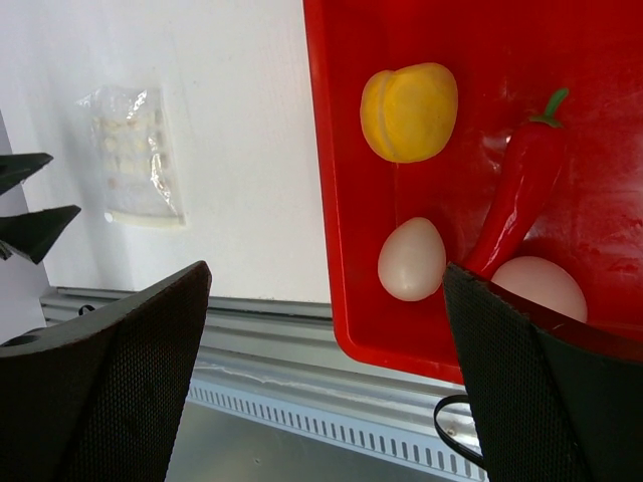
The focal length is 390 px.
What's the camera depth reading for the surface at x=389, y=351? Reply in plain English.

From the viewpoint of this photo, the surface at x=389, y=351 is 25.6 cm away.

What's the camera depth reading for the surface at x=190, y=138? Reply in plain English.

From the viewpoint of this photo, the surface at x=190, y=138 is 40.9 cm away.

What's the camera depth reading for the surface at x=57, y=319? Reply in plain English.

From the viewpoint of this photo, the surface at x=57, y=319 is 73.0 cm away.

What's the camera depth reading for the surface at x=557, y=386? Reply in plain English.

From the viewpoint of this photo, the surface at x=557, y=386 is 7.5 cm away.

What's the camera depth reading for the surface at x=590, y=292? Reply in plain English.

From the viewpoint of this photo, the surface at x=590, y=292 is 24.4 cm away.

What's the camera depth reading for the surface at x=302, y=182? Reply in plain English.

From the viewpoint of this photo, the surface at x=302, y=182 is 34.8 cm away.

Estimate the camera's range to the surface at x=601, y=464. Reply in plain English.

The camera sees the surface at x=601, y=464 at a depth of 6.5 cm.

